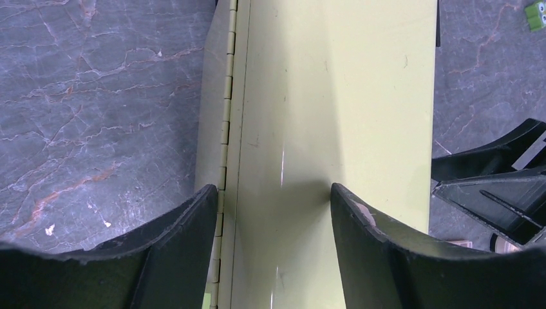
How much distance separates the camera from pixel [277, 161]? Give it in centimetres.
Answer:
~14.0 cm.
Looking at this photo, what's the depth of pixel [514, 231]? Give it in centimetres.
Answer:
~23.9 cm.
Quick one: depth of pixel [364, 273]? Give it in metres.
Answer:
~0.091 m.
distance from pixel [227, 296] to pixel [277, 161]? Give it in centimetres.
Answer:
~7.9 cm.
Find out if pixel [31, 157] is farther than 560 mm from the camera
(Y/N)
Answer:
N.
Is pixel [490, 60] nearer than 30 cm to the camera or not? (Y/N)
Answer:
N.
